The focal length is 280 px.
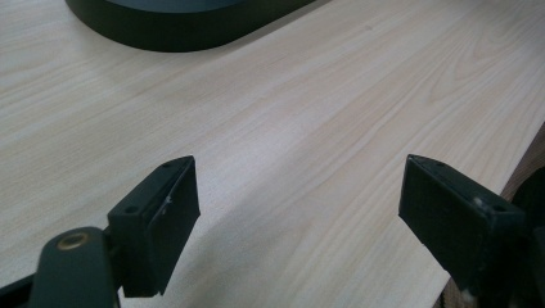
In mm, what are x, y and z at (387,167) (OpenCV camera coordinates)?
(71, 8, 172)

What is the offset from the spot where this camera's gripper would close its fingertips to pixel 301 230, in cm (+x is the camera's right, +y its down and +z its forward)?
(0.5, 3.2, 3.1)

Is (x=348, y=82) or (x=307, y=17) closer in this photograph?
(x=348, y=82)

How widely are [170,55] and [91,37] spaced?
0.164 feet

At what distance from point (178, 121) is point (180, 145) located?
0.016 meters

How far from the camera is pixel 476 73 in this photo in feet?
0.763

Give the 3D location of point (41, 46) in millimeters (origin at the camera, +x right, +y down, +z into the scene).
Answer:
(-139, -65, 167)

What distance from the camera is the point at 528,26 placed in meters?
0.286

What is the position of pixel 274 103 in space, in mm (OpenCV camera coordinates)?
(1, -33, 180)

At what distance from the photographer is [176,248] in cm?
8.0

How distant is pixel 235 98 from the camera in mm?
176

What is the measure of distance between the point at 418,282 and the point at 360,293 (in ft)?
0.107

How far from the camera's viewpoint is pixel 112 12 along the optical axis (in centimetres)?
16.0

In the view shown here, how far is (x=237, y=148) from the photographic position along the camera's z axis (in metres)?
0.160

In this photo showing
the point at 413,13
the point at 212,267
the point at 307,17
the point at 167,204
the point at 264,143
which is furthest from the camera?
the point at 413,13

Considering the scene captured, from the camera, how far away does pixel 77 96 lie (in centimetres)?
15.7

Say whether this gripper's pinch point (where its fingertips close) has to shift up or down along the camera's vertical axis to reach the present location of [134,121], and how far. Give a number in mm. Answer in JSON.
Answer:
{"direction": "up", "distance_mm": 26}

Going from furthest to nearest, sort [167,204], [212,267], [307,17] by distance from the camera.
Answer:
[307,17] → [212,267] → [167,204]

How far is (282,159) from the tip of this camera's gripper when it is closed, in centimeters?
4.9

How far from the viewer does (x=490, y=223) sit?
0.204ft

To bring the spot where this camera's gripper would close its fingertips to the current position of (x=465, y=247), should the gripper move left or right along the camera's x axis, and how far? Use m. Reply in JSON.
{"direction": "right", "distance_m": 0.039}

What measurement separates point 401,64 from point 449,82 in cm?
4.1

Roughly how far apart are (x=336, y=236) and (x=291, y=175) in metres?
0.041

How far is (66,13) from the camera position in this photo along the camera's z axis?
0.182 meters

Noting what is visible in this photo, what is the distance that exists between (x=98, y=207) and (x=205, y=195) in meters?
0.050

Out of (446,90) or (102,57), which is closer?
(102,57)

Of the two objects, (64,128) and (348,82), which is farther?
(348,82)
